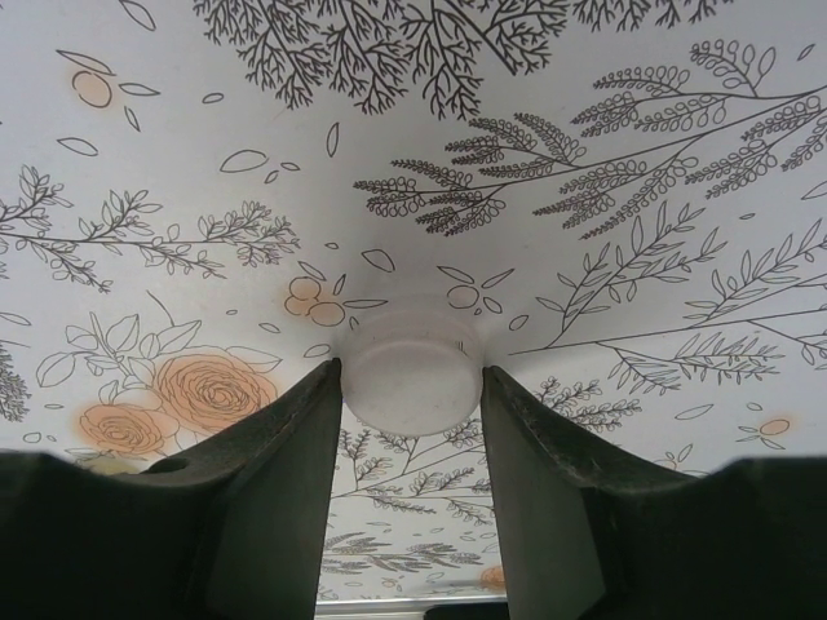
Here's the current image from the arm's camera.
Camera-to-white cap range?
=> It's roughly 13.4 cm from the lens.
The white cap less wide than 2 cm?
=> no
